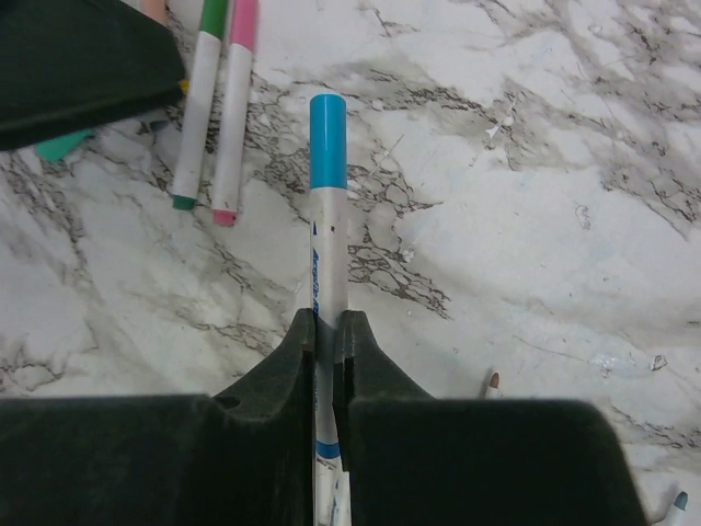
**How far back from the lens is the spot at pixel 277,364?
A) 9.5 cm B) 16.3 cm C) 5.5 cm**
A

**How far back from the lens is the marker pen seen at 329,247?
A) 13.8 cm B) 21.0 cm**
A

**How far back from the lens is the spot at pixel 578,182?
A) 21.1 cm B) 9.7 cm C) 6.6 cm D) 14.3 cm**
A

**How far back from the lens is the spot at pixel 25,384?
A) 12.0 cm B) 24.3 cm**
B

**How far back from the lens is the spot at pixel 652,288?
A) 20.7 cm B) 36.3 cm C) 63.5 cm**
A

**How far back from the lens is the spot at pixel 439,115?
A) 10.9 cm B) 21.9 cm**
B

